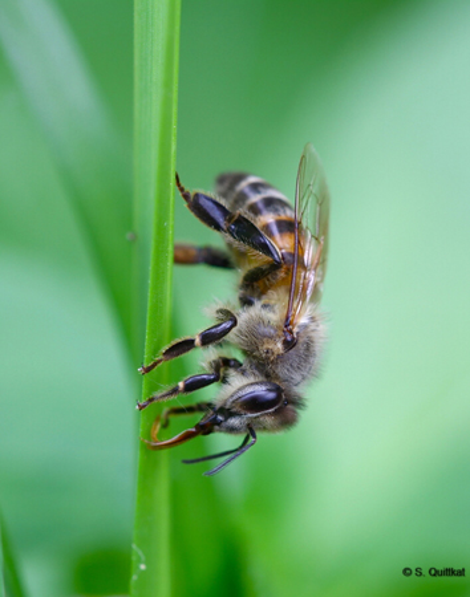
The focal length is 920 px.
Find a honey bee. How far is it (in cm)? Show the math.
Pixel: (262, 308)
Endpoints: (219, 470), (310, 143)
Apparent size = sqrt((310 - 219)^2 + (470 - 143)^2) = 339 px
Actual size: about 1.5 cm
Distance = focal length * actual size / apparent size = 920 * 1.5 / 339 = 4.1 cm
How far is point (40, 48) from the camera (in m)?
0.036
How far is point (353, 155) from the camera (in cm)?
5.8
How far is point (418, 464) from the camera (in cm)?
4.8
